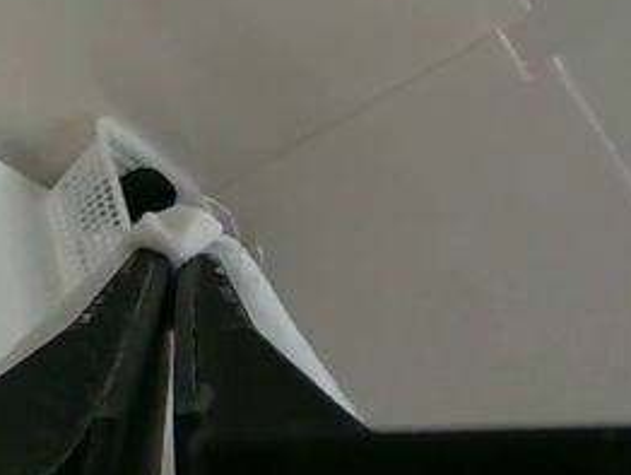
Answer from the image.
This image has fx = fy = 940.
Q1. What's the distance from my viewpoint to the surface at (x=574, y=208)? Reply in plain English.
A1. The surface at (x=574, y=208) has a depth from the camera of 987 mm.

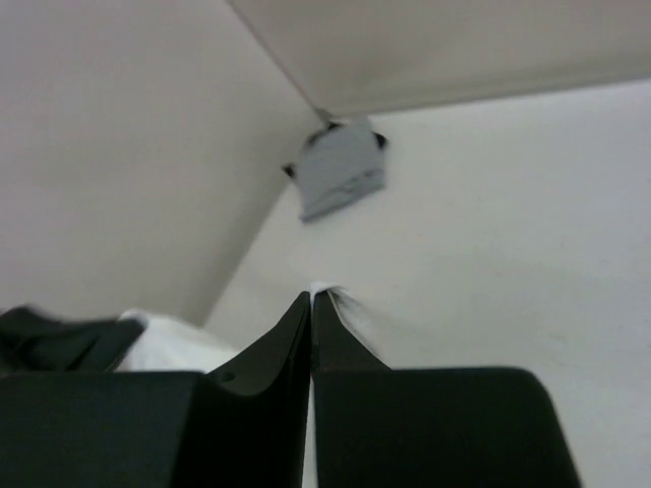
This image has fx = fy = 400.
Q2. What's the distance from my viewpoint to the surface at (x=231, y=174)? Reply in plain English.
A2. The surface at (x=231, y=174) has a depth from the camera of 892 mm.

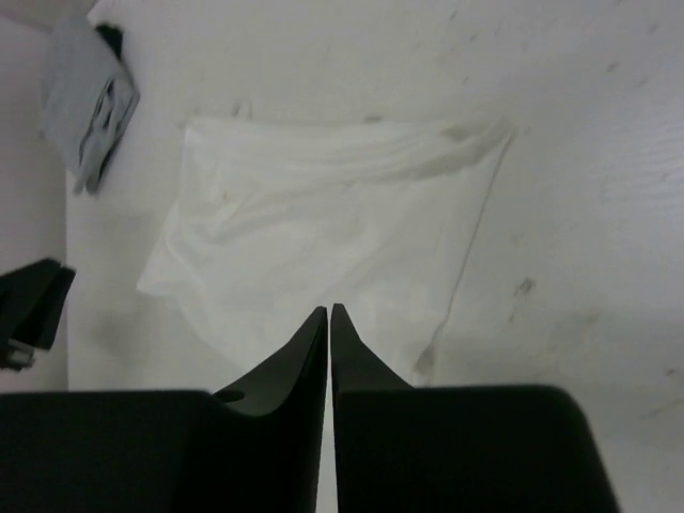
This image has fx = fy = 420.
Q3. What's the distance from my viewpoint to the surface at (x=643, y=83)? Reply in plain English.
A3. The surface at (x=643, y=83) has a depth from the camera of 182 mm.

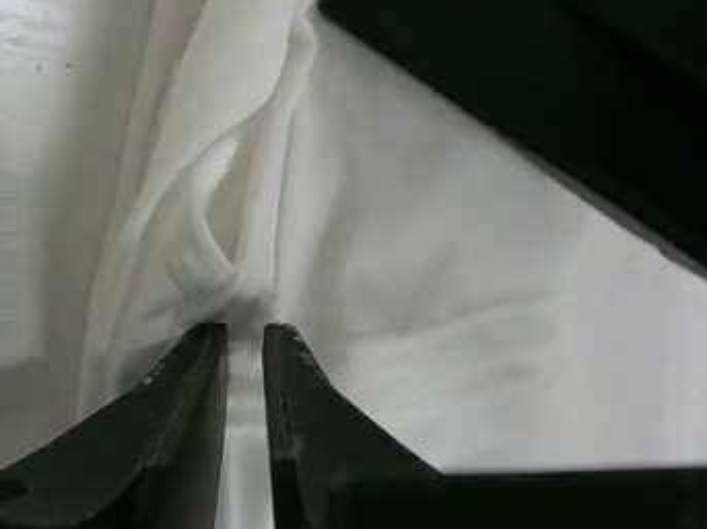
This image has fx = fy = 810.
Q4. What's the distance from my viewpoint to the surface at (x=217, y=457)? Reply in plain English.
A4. The surface at (x=217, y=457) has a depth from the camera of 147 mm.

